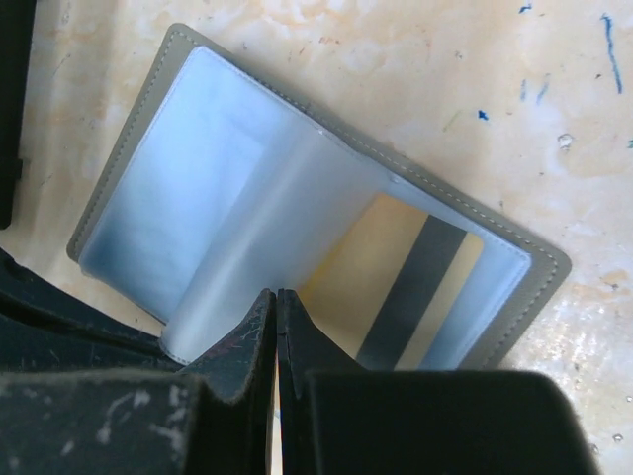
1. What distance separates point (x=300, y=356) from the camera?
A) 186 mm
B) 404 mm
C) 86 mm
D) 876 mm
C) 86 mm
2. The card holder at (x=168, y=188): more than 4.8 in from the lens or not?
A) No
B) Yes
B) Yes
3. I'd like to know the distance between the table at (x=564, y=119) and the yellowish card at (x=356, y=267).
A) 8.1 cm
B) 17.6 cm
A) 8.1 cm
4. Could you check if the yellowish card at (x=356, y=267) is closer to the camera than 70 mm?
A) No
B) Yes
A) No
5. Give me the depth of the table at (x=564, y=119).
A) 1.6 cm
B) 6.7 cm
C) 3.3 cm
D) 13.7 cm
D) 13.7 cm
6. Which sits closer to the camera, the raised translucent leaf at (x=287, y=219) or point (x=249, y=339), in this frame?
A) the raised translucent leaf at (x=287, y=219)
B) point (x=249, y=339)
B) point (x=249, y=339)
